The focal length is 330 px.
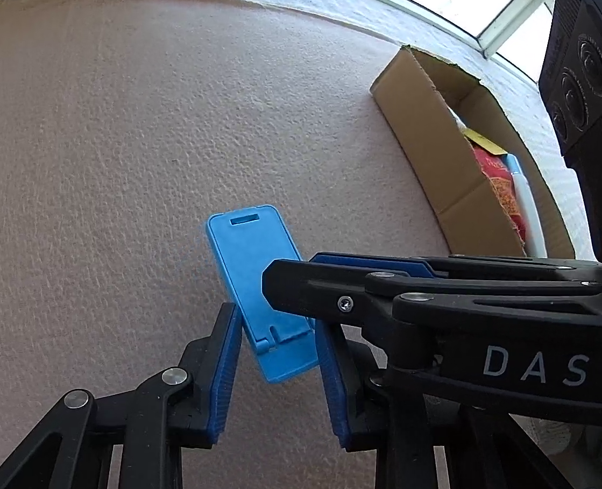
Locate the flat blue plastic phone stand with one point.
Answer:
(256,284)

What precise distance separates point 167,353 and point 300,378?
0.07 metres

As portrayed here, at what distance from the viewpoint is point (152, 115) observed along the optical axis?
19.0cm

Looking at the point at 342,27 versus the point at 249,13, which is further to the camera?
the point at 342,27

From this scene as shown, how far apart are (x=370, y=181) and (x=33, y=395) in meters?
0.26

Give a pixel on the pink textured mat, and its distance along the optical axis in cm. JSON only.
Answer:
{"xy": [33, 182], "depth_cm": 13.8}

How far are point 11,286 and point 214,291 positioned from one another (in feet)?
0.35

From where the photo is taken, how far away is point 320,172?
233 mm

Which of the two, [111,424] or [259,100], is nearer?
[111,424]

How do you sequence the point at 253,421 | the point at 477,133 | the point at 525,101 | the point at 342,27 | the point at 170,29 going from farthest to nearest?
the point at 525,101 > the point at 342,27 > the point at 477,133 > the point at 170,29 > the point at 253,421

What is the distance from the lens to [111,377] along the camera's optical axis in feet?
0.41

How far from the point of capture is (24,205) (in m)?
0.13

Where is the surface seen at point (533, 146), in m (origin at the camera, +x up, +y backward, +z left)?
(0.214, -0.598, -0.538)

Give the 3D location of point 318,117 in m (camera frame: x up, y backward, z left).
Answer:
(0.105, -0.260, -0.016)

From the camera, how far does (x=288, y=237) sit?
0.493ft

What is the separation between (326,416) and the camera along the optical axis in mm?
162

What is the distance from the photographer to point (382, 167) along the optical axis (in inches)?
10.59

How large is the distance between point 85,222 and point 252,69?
18.9cm

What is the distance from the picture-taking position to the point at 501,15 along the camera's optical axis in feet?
2.19
